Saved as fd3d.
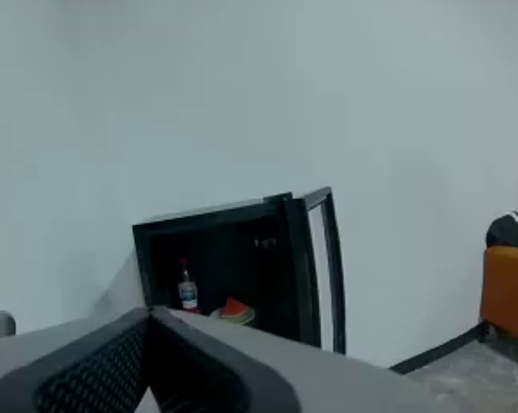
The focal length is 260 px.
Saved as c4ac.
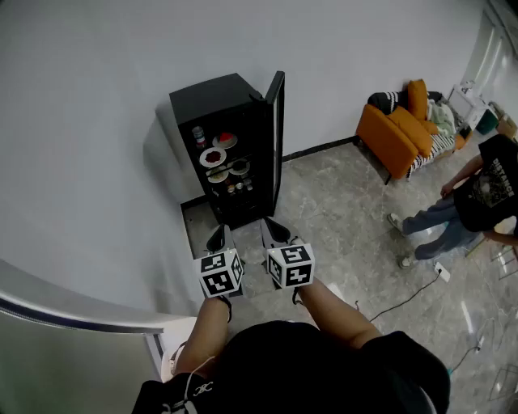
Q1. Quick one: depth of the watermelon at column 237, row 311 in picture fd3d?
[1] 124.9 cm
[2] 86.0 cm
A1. 2

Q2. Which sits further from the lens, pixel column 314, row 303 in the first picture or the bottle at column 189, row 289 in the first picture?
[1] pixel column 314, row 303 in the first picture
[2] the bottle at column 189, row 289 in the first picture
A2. 2

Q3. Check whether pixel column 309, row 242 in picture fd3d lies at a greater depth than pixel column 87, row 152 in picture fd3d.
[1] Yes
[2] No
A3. 2

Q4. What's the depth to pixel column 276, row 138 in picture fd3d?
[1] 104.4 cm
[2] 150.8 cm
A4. 1

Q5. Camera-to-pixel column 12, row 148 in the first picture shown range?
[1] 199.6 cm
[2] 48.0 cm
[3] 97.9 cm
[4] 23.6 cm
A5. 2

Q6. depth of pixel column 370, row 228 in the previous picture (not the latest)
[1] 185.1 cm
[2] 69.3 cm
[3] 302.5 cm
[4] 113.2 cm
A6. 4

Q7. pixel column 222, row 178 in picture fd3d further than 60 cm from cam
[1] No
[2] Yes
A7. 2

